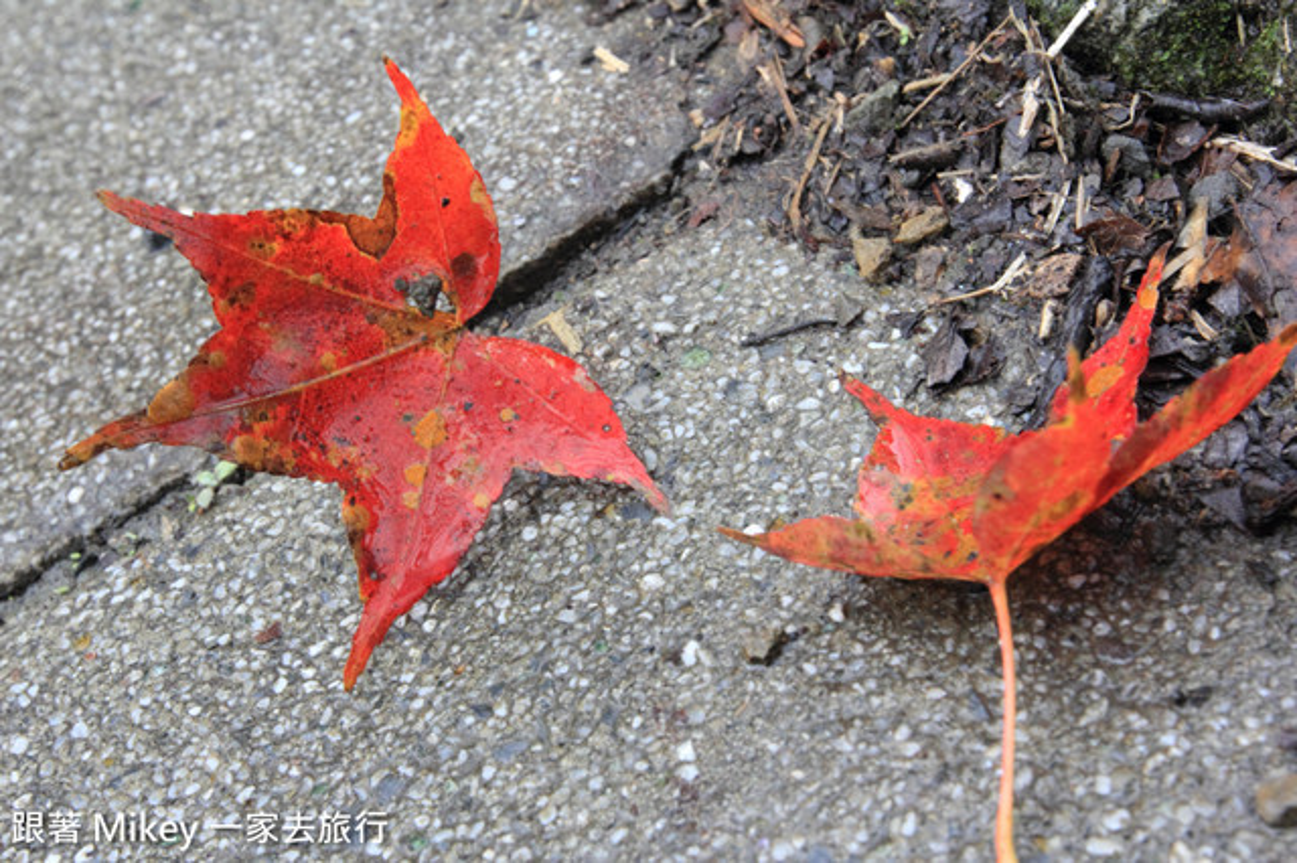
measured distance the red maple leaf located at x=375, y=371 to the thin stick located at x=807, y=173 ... 8.0 cm
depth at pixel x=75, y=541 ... 28.2 cm
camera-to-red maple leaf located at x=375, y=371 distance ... 25.1 cm
